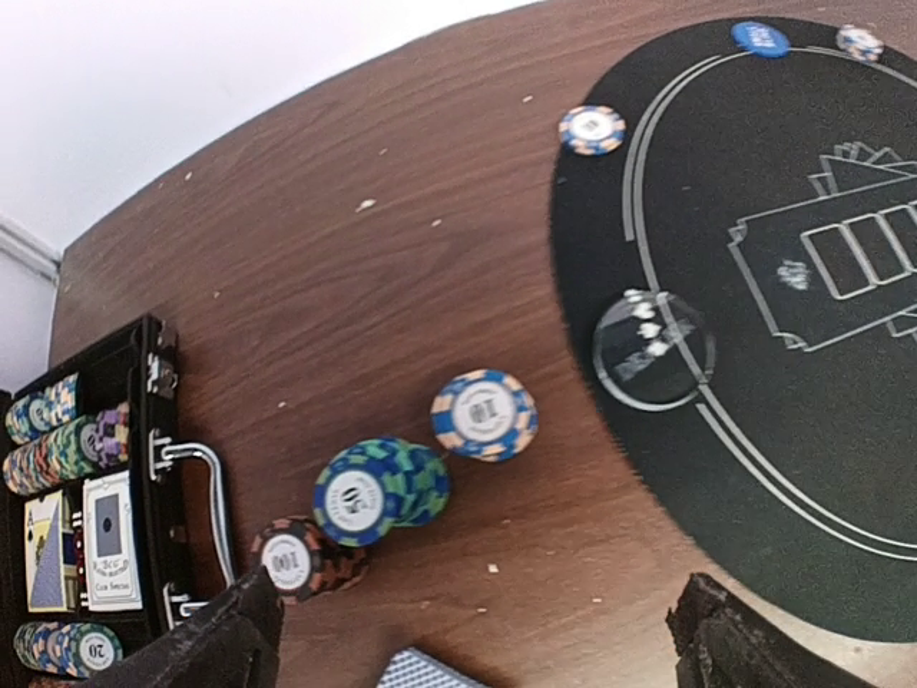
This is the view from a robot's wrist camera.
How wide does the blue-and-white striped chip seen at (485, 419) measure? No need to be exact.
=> 5cm
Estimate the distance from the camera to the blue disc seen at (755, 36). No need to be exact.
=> 29cm
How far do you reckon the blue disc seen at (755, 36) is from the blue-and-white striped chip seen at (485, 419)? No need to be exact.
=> 38cm
